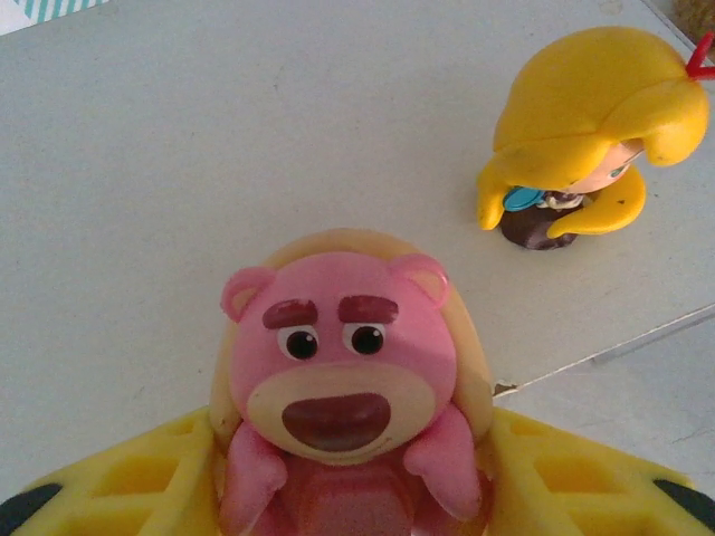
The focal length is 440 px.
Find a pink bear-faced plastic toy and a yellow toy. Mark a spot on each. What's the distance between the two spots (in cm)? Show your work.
Pink bear-faced plastic toy: pixel (351, 443), depth ≈ 6.0 cm
Yellow toy: pixel (607, 95), depth ≈ 7.9 cm
Gap across the image ≈ 7.2 cm
Depth gap = 7.9 - 6.0 = 1.9 cm
Distance = √(gap across the image² + depth gap²) = √(7.2² + 1.9²) = 7.4 cm
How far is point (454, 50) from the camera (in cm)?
15.2
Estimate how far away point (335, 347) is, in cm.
6.3
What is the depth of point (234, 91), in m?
0.153
